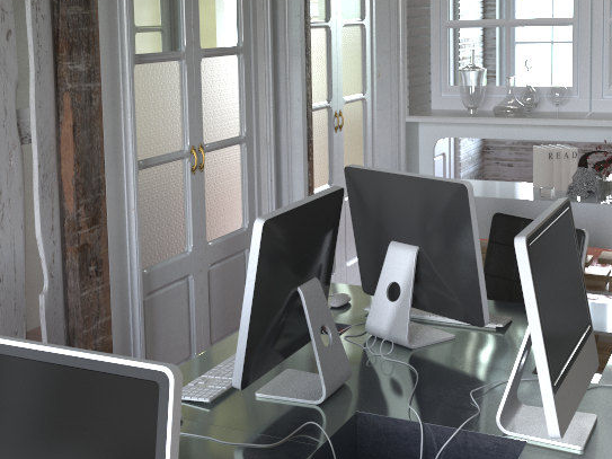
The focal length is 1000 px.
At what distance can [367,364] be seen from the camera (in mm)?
2757

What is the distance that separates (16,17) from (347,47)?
1.86m

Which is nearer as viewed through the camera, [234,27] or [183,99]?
[183,99]

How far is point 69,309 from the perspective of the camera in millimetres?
3505

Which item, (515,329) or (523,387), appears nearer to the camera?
(523,387)

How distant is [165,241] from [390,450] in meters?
1.86

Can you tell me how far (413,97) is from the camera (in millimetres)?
4572

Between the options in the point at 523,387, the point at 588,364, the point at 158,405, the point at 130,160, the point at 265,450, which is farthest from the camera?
the point at 130,160

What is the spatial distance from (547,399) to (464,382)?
1.76 ft

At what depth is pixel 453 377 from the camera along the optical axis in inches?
105

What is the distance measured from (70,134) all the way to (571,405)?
191 cm

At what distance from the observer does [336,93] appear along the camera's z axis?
5.53 meters

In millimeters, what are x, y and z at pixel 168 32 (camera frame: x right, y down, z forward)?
(-555, -795, 3957)

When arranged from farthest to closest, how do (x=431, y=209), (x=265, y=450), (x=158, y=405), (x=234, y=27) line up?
(x=234, y=27), (x=431, y=209), (x=265, y=450), (x=158, y=405)

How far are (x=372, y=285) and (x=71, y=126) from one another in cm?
115

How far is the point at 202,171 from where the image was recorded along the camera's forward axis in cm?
426

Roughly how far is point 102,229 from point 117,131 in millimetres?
362

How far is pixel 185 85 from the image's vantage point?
13.4 feet

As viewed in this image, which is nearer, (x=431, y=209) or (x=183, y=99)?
(x=431, y=209)

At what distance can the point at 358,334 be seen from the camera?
9.84 ft

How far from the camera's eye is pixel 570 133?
14.6 feet

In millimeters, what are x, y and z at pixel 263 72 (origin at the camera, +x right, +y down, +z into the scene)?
(-199, -732, 4629)

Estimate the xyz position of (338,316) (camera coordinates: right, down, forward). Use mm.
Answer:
(100, 269, 3184)
